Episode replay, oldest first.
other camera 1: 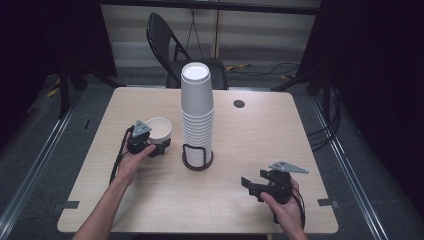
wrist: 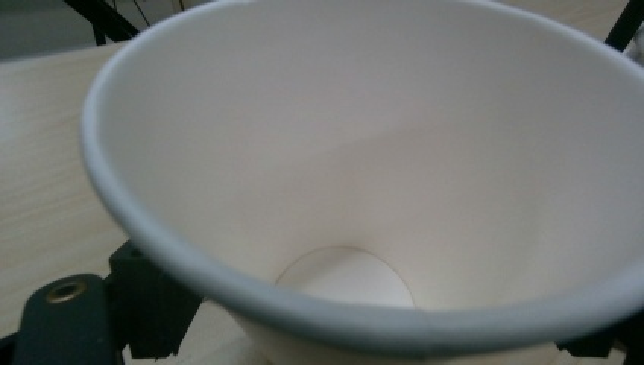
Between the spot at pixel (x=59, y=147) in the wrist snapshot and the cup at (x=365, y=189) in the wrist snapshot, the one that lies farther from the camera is the spot at pixel (x=59, y=147) in the wrist snapshot.
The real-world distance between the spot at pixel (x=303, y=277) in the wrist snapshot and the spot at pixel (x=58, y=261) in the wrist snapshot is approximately twelve centimetres.
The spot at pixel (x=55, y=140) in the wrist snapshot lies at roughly twenty-one centimetres from the camera.
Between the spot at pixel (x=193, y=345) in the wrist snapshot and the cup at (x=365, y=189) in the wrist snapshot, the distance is nine centimetres.
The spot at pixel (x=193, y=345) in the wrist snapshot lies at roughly thirteen centimetres from the camera.
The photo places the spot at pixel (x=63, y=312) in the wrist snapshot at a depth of five centimetres.
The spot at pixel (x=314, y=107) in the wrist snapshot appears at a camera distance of twelve centimetres.
